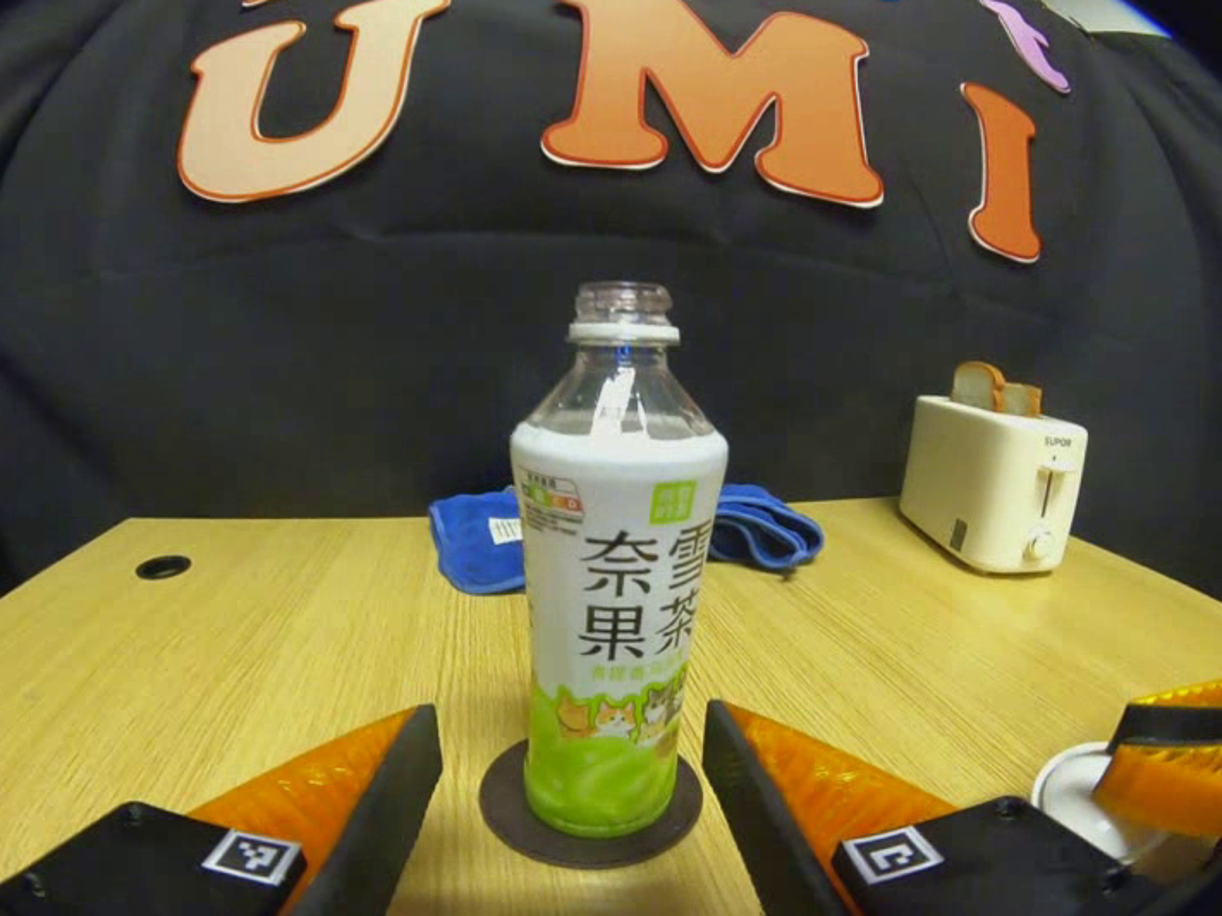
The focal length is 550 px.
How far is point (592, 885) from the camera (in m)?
0.149
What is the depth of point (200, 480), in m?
0.481
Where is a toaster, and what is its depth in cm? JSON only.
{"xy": [990, 470], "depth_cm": 37.1}
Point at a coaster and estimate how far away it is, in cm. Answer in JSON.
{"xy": [571, 851], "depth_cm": 15.8}
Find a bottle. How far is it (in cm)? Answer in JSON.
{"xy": [616, 447], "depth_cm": 12.0}
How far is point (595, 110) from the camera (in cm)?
38.0
